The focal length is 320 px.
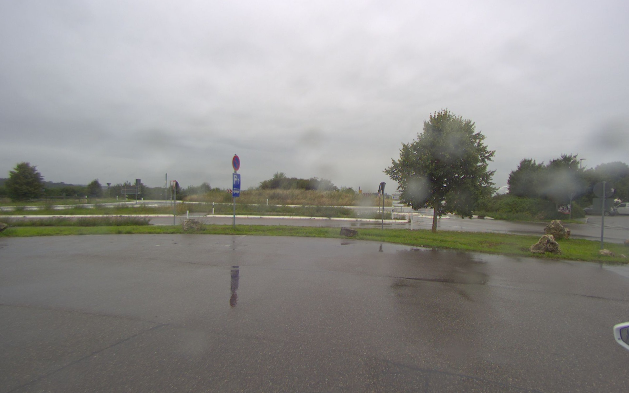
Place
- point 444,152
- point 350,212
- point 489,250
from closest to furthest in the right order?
point 489,250, point 444,152, point 350,212

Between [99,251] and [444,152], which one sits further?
[444,152]

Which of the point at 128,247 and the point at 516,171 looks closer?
the point at 128,247

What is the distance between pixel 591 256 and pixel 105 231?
1464cm

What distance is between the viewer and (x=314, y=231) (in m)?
11.9

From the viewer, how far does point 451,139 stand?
537 inches

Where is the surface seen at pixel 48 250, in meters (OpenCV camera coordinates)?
(-6.27, 1.16, 7.54)

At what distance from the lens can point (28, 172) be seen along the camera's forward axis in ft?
148

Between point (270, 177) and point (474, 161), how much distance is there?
54.1m

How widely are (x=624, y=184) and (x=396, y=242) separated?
63.9 meters

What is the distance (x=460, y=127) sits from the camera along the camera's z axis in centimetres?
1418

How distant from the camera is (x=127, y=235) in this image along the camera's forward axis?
10060 millimetres

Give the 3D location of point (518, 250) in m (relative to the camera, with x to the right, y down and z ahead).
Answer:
(5.83, 1.43, 9.36)

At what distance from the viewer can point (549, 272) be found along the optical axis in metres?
6.55

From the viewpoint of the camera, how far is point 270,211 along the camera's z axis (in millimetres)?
30771

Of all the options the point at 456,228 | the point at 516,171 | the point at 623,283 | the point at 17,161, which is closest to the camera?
the point at 623,283

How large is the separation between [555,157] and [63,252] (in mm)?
40675

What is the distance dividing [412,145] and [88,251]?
13073mm

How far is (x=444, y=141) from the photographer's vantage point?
1377 cm

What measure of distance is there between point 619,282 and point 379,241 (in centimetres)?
607

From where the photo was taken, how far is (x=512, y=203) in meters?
37.4

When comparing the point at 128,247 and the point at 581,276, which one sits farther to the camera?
the point at 128,247

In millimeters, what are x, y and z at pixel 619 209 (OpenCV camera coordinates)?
(46865, 1623, 49939)
